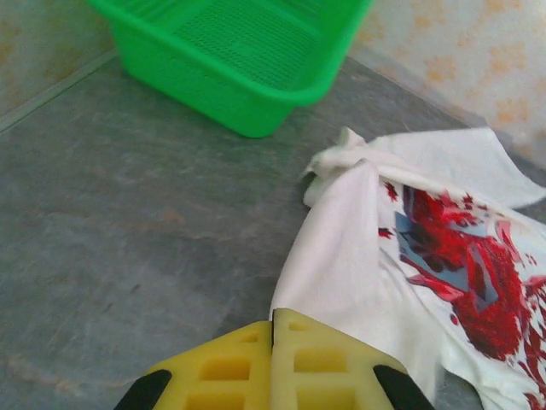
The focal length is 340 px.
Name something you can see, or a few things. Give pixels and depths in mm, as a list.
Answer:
- green basket (247, 51): 476 mm

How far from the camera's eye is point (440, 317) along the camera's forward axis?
0.326 meters

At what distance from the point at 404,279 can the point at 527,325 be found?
164 millimetres

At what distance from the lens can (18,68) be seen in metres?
0.350

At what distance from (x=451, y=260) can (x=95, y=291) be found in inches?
14.19

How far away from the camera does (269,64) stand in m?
0.475

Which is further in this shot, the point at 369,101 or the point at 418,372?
the point at 369,101

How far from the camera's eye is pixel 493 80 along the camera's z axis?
21.59 inches

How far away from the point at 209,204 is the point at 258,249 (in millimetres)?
66

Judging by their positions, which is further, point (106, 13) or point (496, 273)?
point (496, 273)

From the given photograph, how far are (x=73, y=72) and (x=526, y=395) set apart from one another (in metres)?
0.598

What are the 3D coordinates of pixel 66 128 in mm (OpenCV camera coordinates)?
(-199, -76, 328)

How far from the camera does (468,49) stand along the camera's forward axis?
532mm

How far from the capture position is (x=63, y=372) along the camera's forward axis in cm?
22.7

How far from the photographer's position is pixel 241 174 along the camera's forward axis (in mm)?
365

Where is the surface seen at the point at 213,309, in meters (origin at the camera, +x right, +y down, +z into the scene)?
(-0.046, 0.087, 0.280)

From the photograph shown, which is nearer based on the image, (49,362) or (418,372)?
(49,362)

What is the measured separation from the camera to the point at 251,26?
1.687ft
